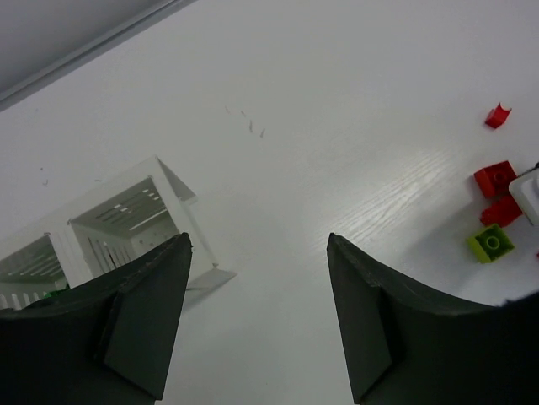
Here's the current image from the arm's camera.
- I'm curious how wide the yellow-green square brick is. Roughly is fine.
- 0.04 m
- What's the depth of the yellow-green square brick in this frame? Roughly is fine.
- 0.36 m
